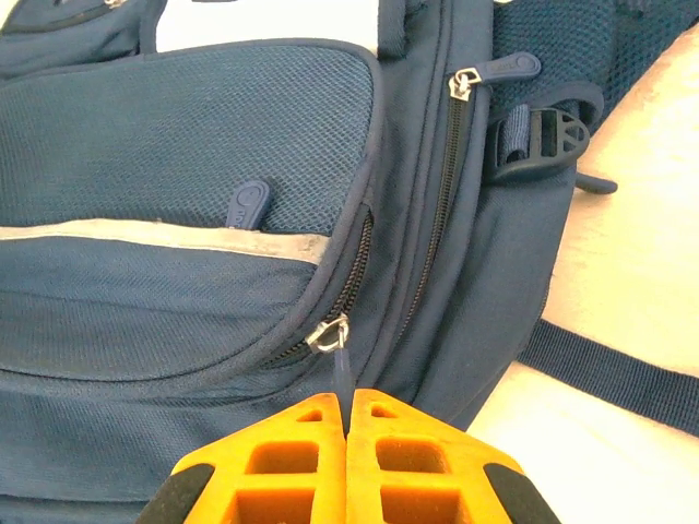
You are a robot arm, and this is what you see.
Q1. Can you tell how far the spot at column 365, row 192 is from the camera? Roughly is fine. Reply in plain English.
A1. The estimated depth of the spot at column 365, row 192 from the camera is 0.13 m.

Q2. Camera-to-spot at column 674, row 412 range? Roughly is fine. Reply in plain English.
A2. The image puts the spot at column 674, row 412 at a depth of 0.18 m.

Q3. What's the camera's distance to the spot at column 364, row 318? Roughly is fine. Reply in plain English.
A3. From the viewpoint of this photo, the spot at column 364, row 318 is 0.15 m away.

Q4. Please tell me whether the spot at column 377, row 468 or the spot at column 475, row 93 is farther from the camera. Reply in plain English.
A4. Measured from the camera, the farther of the spot at column 377, row 468 and the spot at column 475, row 93 is the spot at column 475, row 93.

